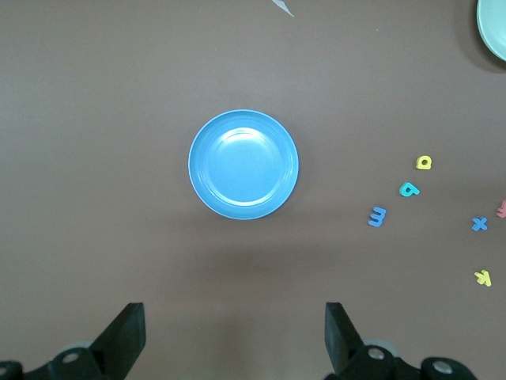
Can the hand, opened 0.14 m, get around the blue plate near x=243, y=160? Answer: No.
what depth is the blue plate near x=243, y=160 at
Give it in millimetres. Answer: Approximately 566 mm.
